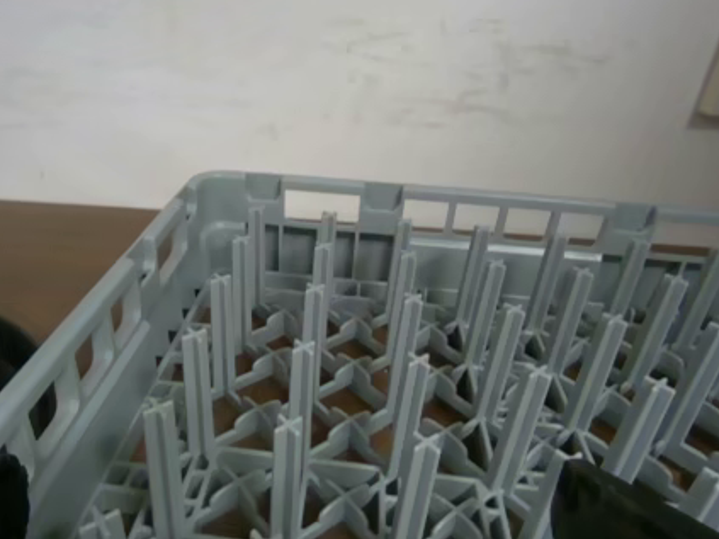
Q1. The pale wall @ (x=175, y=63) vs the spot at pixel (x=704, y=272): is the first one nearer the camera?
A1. No.

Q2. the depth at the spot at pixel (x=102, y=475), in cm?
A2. 26.4 cm.

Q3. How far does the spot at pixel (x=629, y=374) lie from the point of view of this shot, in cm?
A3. 38.1 cm.

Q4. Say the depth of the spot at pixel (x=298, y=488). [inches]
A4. 9.0 in.

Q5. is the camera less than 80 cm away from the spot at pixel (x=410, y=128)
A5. Yes.

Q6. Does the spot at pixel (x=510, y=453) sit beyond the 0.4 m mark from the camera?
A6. No.

